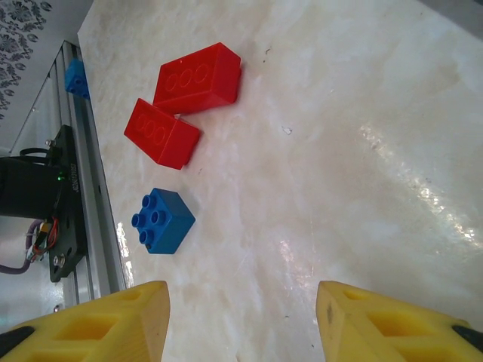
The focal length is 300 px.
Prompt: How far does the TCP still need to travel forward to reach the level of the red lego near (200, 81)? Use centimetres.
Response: 12.5 centimetres

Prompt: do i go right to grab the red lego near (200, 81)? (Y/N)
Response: N

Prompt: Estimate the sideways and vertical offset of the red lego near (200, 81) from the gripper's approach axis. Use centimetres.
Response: left: 2.6 centimetres and up: 5.0 centimetres

